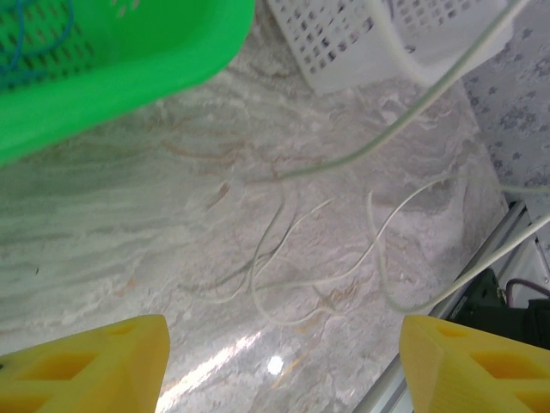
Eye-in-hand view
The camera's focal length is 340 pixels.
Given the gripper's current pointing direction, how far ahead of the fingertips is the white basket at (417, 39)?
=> about 37.0 centimetres
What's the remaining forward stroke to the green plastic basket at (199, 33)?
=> about 7.9 centimetres
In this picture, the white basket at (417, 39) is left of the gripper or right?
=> right
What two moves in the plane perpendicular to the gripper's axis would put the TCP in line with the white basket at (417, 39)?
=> 15.6 centimetres right, then 8.0 centimetres up
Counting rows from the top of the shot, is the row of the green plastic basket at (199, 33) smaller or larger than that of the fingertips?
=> smaller
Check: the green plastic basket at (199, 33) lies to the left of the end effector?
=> yes
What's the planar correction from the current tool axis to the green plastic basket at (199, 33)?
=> 3.3 centimetres left, then 7.6 centimetres up
